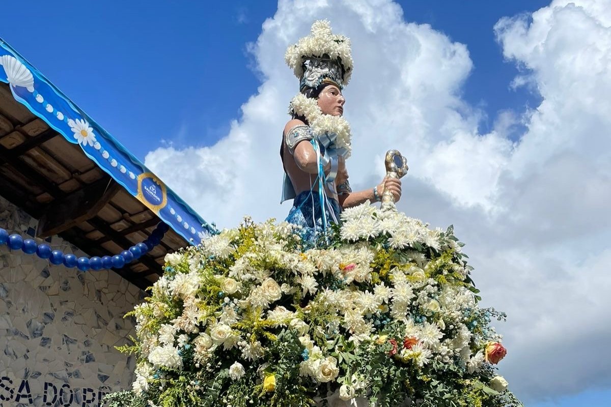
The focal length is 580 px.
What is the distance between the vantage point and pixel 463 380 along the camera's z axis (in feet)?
8.70

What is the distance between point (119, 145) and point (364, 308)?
11.1 ft

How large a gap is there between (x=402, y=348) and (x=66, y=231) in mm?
5030

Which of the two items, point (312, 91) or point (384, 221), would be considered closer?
point (384, 221)

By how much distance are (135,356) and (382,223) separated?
4.58 m

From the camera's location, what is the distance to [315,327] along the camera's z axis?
259 cm

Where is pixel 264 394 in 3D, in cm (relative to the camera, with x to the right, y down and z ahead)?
(-17, 81, 245)

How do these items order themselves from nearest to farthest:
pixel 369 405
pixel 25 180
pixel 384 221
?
pixel 369 405 < pixel 384 221 < pixel 25 180

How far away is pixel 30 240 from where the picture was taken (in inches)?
203

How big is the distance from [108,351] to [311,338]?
4.62 meters

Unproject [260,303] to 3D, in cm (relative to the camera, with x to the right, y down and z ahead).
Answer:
(-20, 44, 258)

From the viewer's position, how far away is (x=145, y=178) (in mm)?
5500

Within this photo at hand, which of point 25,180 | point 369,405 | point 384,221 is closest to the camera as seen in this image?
point 369,405

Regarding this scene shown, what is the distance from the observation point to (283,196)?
13.5 feet

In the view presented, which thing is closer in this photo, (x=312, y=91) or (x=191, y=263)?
(x=191, y=263)

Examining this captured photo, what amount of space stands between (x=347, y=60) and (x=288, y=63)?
1.46ft

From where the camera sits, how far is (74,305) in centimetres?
629

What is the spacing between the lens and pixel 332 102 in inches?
158

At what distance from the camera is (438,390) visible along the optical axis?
8.15ft

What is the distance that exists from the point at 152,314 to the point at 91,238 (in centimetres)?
411

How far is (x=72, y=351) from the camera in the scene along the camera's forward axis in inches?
241

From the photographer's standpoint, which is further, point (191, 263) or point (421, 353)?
point (191, 263)

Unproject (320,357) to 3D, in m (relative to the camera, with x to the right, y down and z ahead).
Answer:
(0.06, 0.66, 2.47)
